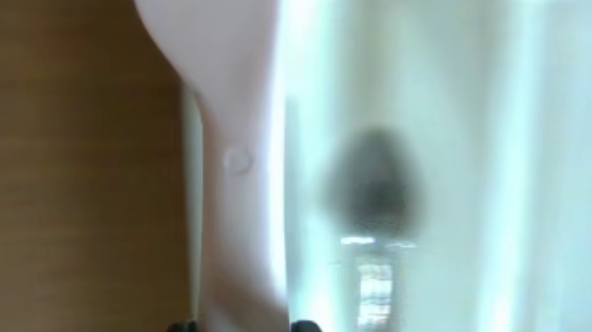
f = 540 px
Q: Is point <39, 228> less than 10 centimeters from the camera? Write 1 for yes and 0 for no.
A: 0
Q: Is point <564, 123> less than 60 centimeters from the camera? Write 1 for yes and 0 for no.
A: 1
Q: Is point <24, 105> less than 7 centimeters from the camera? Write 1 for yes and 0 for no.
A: 0
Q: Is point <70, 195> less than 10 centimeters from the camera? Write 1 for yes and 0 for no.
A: 0
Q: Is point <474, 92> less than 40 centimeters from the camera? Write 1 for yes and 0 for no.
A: 1
